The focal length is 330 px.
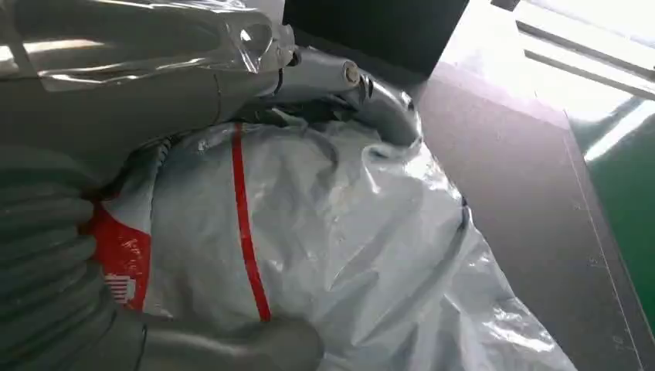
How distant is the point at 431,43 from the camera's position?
28.7cm
